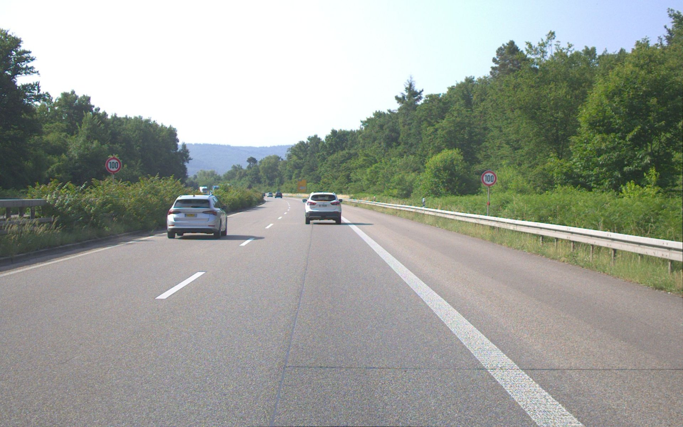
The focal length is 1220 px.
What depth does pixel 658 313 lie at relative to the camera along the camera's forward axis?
1584cm

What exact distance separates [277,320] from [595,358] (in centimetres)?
439

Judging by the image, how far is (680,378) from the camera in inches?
408

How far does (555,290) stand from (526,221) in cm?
1681

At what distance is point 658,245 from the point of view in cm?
2173

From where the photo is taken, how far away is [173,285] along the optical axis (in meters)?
19.8

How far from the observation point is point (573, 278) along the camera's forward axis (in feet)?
73.7

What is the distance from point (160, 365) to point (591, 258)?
1748cm

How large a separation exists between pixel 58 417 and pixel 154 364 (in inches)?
101

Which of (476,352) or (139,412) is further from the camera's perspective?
(476,352)

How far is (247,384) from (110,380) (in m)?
1.14

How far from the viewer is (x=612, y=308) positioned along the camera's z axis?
16.5m

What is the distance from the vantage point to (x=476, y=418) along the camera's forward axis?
27.5 feet

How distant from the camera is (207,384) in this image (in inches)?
383

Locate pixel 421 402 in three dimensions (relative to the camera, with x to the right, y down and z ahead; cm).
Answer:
(61, 141, 898)

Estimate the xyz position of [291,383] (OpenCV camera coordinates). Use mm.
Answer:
(-384, 1400, 9881)

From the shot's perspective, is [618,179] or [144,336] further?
[618,179]

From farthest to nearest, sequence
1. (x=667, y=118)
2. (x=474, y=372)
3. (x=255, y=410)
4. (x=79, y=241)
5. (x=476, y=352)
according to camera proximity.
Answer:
1. (x=667, y=118)
2. (x=79, y=241)
3. (x=476, y=352)
4. (x=474, y=372)
5. (x=255, y=410)

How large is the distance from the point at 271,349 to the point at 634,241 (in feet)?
43.2

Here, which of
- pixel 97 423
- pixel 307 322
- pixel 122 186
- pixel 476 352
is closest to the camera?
pixel 97 423

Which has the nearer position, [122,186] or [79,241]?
[79,241]

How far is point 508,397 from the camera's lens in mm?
9253

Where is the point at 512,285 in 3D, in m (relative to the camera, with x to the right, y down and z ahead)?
(2.92, 1.28, 20.53)
